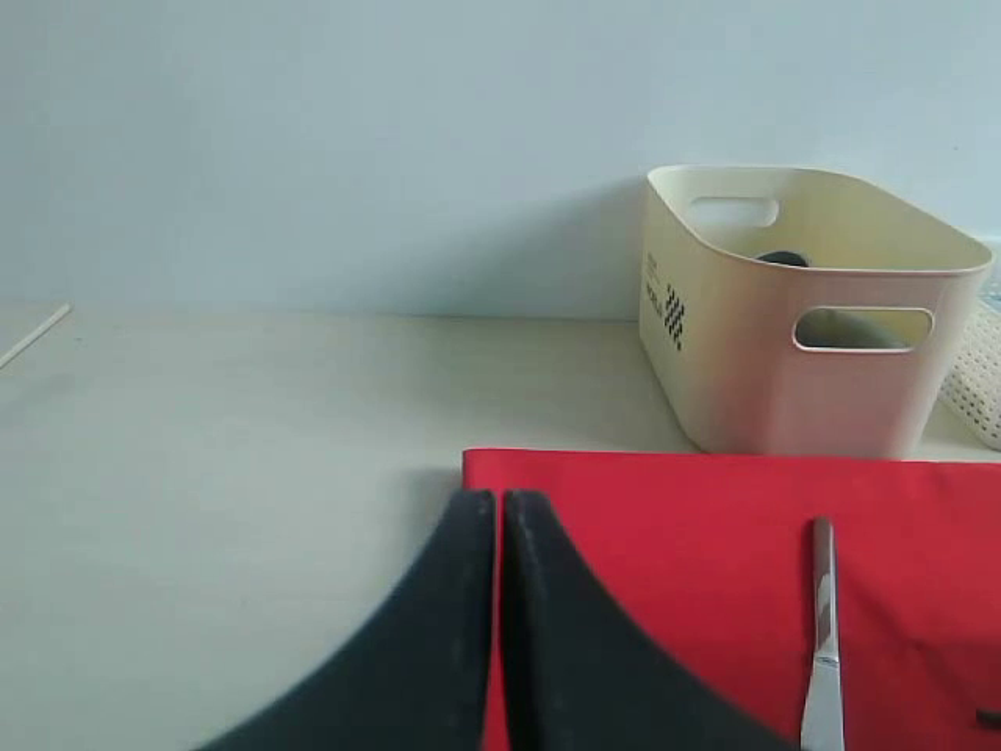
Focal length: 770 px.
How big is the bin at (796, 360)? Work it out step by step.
Physical size ≈ 23.9 cm
Edges: (640, 306), (965, 317)
Size in the image = √((965 − 640)² + (317 − 306)²) = 325 px
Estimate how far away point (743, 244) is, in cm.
69.0
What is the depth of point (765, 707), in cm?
32.2
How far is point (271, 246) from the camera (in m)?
0.679
